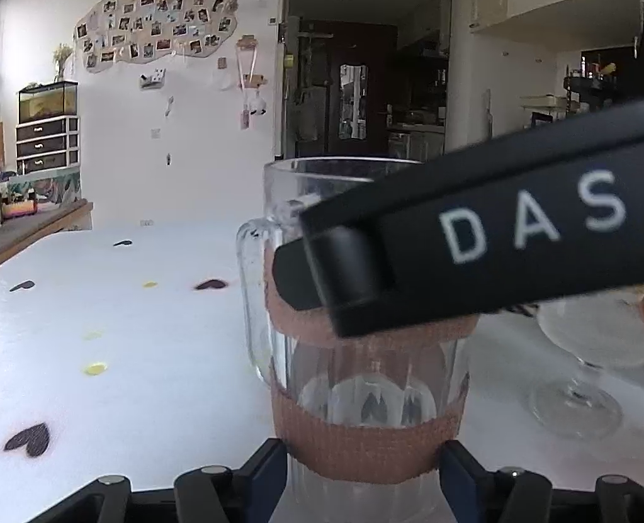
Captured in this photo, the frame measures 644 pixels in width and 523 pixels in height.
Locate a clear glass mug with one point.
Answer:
(365, 385)

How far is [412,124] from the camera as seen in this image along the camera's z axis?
3.72m

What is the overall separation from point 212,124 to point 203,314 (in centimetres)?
216.3

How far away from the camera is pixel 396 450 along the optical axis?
0.11 metres

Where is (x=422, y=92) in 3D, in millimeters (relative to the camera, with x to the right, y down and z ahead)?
(846, -1517, 3898)

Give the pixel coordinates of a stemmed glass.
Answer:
(579, 385)

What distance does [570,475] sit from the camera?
17.0 cm

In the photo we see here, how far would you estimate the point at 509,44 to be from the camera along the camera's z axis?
2.17m

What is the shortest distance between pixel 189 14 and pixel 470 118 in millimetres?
1545

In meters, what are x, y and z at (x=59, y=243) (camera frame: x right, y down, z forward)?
(-0.352, -0.036, 0.562)

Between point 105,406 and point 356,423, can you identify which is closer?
point 356,423

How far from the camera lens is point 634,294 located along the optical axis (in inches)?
6.42

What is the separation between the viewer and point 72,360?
27.2 cm

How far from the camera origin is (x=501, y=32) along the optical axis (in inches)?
79.44

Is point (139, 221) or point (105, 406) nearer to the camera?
point (105, 406)

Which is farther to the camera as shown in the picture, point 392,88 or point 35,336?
point 392,88

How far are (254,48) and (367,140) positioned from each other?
222.7cm

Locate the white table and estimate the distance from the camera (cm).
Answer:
(50, 335), 30.7 cm

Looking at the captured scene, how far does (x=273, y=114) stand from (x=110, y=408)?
2.26 meters

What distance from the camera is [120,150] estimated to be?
7.516 feet
